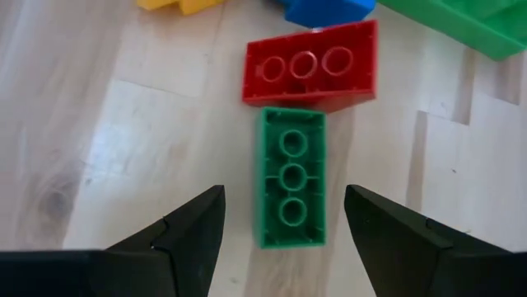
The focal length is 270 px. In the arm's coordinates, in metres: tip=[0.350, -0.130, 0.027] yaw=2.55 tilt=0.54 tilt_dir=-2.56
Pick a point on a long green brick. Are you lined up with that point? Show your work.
Long green brick: at (290, 218)
Where the gripper would land: (278, 196)
Gap right in the picture ≈ 0.006 m
Gap up in the picture ≈ -0.011 m
Picture right, in the arm's axes = (cos(yaw), sin(yaw)) = (cos(2.55), sin(2.55)) = (-0.830, 0.558)
Picture up, in the arm's axes = (-sin(yaw), cos(yaw)) = (-0.558, -0.830)
Move = gap right × picture right + gap up × picture up = 0.006 × (-0.830, 0.558) + (-0.011) × (-0.558, -0.830) = (0.001, 0.012) m
Target = tip + move = (0.350, -0.130) + (0.001, 0.012) = (0.351, -0.118) m
Distance to move = √(0.001² + 0.012²) = 0.012 m
Lined up (within 0.02 m)? 0.012 < 0.02, so yes
